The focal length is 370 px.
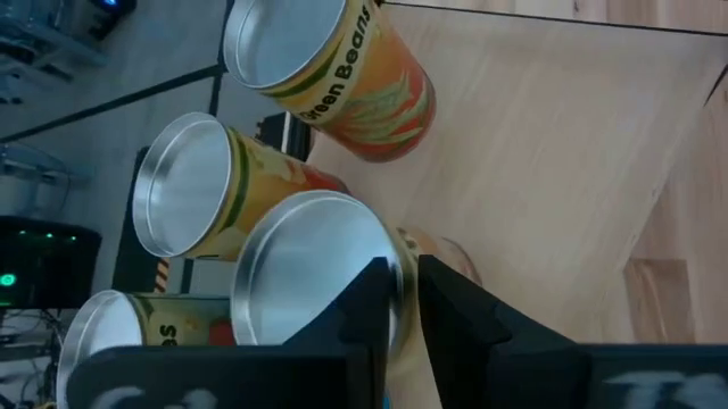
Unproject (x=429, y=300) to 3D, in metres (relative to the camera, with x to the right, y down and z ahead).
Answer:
(0.015, 0.023, 0.090)

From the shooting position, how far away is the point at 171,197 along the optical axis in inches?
6.71

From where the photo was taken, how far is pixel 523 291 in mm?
179

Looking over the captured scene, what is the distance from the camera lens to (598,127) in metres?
0.18

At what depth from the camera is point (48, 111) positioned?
10.324ft

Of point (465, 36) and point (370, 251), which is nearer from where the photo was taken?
point (370, 251)

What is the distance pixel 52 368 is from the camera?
7.720 ft

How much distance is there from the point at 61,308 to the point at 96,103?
5.019 ft

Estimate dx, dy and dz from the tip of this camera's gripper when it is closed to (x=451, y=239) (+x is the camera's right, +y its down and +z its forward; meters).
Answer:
(0.035, -0.002, 0.092)

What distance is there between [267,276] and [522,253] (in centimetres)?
12.5

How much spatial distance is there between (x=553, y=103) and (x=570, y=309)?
0.339 ft

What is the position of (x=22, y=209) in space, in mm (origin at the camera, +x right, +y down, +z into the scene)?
(-2552, 10, 2693)

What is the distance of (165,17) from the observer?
8.308ft

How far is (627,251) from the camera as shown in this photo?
0.530ft

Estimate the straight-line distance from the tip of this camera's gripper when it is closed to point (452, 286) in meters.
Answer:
0.03

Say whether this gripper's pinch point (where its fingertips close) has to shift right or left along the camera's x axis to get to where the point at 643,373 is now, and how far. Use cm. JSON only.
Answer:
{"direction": "right", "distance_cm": 1.7}

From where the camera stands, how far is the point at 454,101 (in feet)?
0.72

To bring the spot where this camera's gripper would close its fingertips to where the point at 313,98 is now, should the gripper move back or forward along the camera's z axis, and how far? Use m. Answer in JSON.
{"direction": "forward", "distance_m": 0.049}

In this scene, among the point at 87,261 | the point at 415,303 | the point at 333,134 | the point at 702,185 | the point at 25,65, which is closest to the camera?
the point at 415,303

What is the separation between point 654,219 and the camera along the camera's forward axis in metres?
0.28

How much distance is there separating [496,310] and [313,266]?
64 mm

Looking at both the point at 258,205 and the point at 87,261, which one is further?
the point at 87,261

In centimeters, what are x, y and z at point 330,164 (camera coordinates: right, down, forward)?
(-2.5, -3.0, 25.3)

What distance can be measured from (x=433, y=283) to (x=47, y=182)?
3698 millimetres

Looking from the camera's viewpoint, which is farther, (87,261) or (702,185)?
(87,261)

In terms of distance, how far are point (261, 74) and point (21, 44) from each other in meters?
3.89

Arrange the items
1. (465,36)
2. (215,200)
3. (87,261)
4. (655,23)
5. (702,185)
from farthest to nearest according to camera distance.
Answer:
(87,261) > (655,23) > (702,185) > (465,36) > (215,200)
